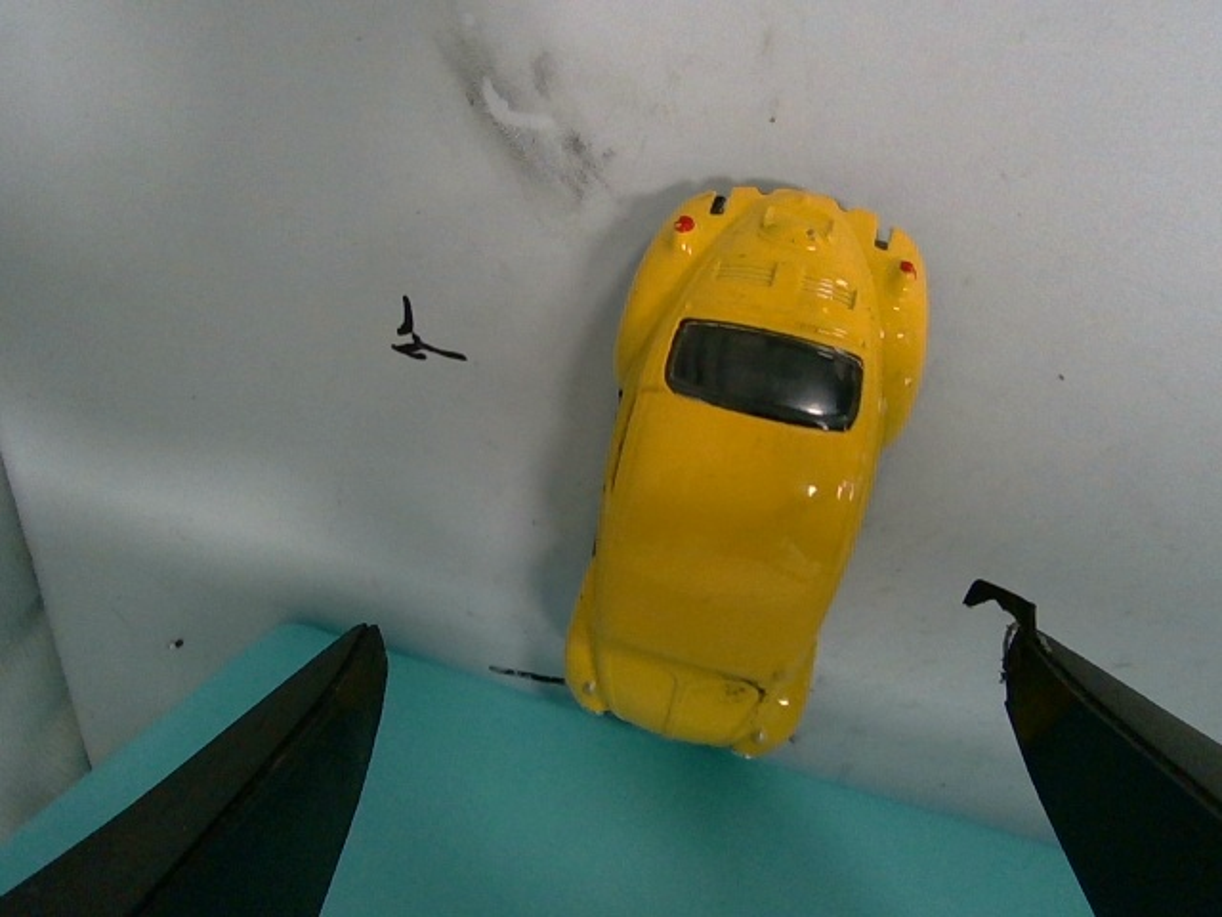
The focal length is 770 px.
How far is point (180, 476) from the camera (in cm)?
17.0
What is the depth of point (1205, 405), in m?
0.12
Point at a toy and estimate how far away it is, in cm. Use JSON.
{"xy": [770, 348], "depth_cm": 10.1}
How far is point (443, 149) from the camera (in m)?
0.13
